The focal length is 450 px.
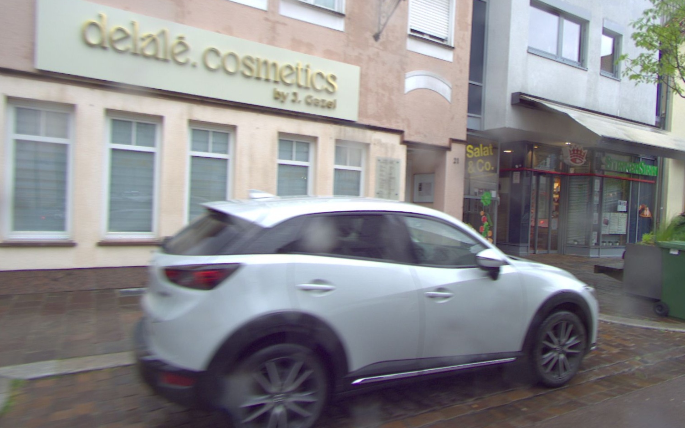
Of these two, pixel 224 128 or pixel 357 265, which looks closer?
pixel 357 265

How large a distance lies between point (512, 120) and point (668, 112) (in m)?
7.08

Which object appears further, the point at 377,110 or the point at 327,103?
the point at 377,110

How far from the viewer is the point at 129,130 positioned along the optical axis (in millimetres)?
6933

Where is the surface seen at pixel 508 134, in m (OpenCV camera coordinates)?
(4.38, -2.02, 11.57)

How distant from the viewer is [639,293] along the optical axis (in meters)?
7.20

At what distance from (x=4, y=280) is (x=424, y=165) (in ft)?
26.2

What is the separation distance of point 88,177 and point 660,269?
329 inches

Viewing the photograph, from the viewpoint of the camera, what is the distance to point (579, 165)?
1253 centimetres

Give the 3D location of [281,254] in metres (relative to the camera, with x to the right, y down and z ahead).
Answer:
(-0.37, 0.24, 2.79)

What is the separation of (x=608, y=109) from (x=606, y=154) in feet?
3.92

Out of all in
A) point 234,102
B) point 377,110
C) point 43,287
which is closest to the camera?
point 43,287

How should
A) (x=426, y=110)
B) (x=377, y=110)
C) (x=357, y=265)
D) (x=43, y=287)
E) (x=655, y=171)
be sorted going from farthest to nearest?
(x=655, y=171), (x=426, y=110), (x=377, y=110), (x=43, y=287), (x=357, y=265)

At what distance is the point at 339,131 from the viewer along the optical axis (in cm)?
851

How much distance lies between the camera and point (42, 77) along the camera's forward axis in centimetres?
624

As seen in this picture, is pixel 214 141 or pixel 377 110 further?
pixel 377 110

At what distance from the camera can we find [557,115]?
10785mm

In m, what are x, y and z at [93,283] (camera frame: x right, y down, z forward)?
(-3.57, 0.96, 6.64)

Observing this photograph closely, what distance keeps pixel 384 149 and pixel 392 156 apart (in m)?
0.27

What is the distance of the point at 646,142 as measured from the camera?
29.2ft

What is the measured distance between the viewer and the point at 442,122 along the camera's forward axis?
31.9ft

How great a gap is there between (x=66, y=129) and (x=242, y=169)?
2.50 m

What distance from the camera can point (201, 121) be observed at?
743 cm
